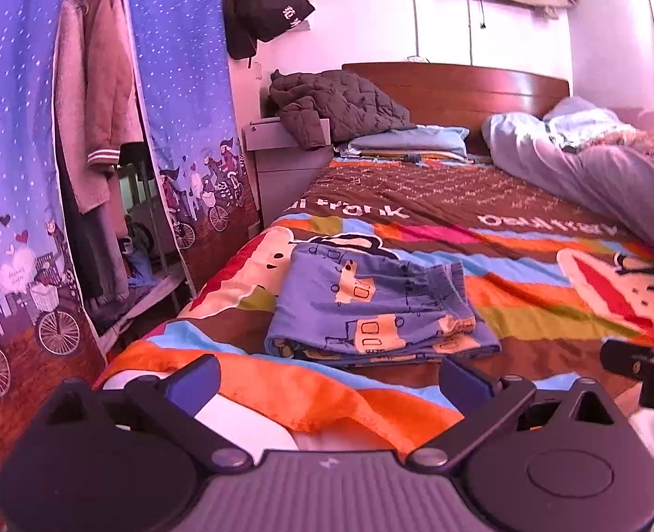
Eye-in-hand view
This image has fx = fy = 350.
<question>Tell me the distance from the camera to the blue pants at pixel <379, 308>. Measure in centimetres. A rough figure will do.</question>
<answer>The depth is 34cm.</answer>
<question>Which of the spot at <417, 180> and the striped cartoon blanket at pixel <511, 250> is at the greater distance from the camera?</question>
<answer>The spot at <417, 180> sits farther back.</answer>
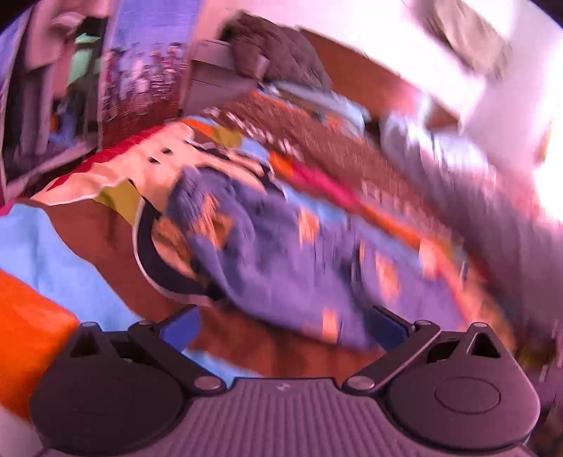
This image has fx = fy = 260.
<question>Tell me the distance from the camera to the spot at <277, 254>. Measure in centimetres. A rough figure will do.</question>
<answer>The depth is 23cm.</answer>
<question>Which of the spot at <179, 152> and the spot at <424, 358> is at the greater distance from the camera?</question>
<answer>The spot at <179, 152> sits farther back.</answer>
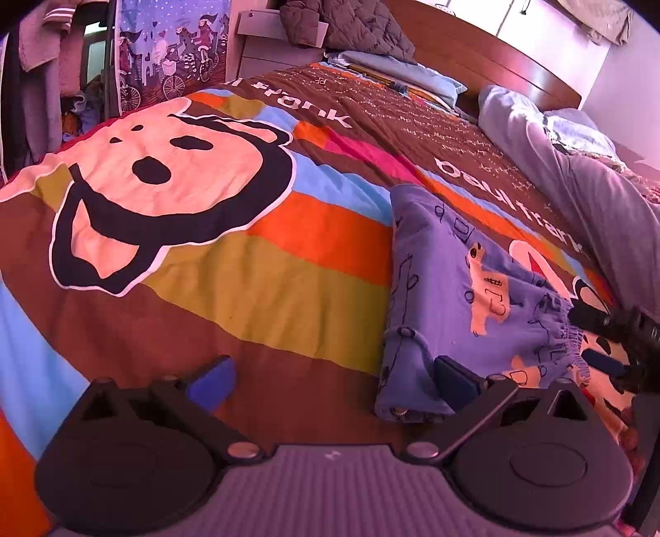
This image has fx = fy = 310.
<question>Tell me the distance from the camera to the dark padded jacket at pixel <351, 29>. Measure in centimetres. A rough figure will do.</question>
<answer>The depth is 100cm.</answer>
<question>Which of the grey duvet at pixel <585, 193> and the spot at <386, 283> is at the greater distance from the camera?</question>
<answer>The grey duvet at pixel <585, 193> sits farther back.</answer>
